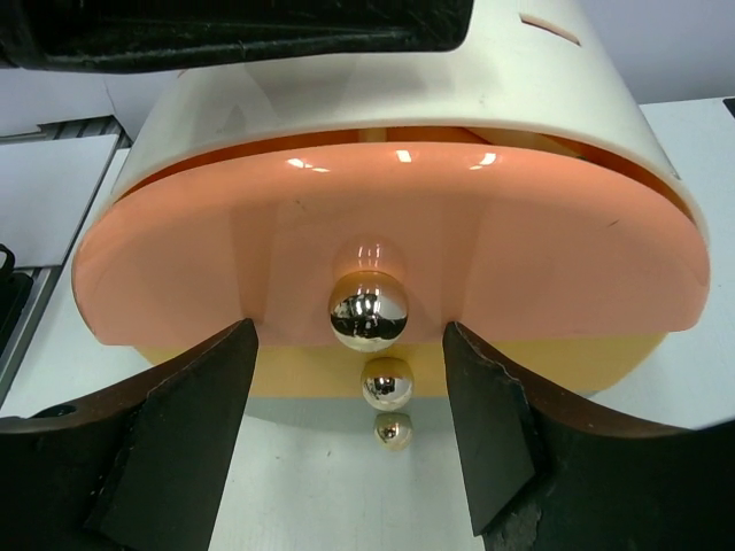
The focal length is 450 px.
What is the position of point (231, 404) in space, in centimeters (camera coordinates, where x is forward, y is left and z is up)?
(12.3, 3.8, -3.4)

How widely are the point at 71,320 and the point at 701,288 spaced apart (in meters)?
0.445

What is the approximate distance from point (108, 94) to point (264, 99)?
51.2 cm

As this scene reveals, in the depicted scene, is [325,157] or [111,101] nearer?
[325,157]

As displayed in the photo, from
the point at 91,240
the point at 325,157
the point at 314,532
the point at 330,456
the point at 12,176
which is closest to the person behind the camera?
the point at 325,157

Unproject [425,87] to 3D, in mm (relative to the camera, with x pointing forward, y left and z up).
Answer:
(108, -14, 47)

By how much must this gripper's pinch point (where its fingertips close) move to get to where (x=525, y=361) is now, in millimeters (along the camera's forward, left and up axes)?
(24, -67, -14)

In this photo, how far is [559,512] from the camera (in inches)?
2.57

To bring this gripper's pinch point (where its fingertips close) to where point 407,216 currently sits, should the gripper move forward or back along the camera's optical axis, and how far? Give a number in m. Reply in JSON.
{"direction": "back", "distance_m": 0.038}

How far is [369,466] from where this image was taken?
11.84 inches

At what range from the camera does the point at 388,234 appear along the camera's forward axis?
0.116 metres

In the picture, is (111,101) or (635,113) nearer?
(635,113)

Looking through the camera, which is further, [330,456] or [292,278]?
[330,456]

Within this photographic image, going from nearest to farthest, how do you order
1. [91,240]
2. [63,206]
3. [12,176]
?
[91,240] < [63,206] < [12,176]

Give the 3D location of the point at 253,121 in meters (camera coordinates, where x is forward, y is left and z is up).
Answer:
(0.109, 0.028, 0.039)

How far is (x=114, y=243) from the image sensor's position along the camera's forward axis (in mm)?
123

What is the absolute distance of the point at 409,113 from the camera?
0.102m

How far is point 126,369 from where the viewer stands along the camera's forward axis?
14.16 inches

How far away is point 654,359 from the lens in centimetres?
31.9

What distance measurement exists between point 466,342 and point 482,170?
4.6 centimetres

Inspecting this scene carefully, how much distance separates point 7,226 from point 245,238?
0.485 m

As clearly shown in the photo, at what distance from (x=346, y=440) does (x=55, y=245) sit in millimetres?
352

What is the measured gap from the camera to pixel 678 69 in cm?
47.3

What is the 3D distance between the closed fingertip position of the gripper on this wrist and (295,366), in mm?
57

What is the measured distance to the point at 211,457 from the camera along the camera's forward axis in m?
0.109

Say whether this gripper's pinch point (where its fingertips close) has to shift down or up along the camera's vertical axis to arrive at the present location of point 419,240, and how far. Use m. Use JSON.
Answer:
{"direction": "up", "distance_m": 0.027}

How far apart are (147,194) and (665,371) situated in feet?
1.128
